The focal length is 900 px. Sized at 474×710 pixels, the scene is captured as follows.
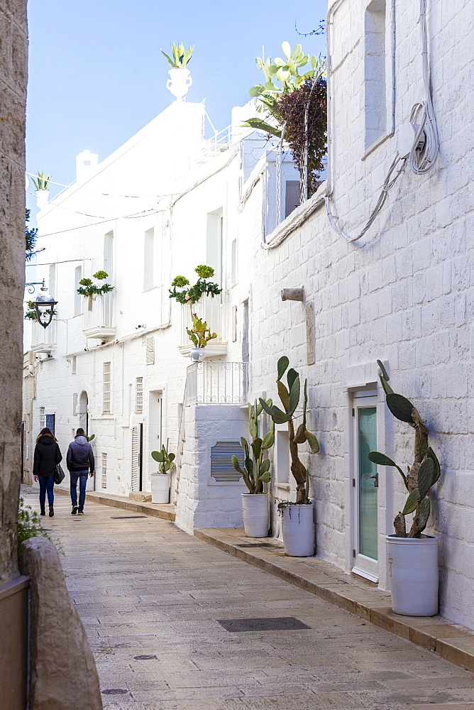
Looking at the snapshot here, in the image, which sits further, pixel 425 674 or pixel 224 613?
pixel 224 613

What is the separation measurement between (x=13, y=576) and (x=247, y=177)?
1244 cm

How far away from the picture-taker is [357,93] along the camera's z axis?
917 cm

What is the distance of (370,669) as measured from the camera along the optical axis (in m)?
5.77

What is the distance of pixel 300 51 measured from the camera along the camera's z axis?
50.1 ft

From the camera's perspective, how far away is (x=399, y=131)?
788cm

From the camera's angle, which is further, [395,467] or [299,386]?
[299,386]

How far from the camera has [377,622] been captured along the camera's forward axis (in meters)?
7.09

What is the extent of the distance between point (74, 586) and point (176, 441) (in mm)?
9113

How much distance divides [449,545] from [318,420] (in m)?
3.99

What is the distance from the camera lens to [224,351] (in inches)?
634

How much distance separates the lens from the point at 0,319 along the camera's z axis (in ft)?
12.9

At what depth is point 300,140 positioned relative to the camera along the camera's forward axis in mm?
12234

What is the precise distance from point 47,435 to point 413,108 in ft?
35.9

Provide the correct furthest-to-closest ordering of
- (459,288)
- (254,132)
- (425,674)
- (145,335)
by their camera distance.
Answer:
(145,335) → (254,132) → (459,288) → (425,674)

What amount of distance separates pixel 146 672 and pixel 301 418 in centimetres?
602

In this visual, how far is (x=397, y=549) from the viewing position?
6.80 metres

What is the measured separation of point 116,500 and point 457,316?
13917mm

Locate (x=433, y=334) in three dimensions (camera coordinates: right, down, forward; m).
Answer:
(1.56, -0.16, 7.14)

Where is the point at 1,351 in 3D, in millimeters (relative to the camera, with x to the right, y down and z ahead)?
(-1029, -17, 3912)

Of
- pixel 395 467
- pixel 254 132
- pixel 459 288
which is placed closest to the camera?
pixel 459 288

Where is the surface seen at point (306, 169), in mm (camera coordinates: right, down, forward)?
(941, -2497, 12070)

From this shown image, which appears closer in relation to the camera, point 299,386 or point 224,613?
point 224,613
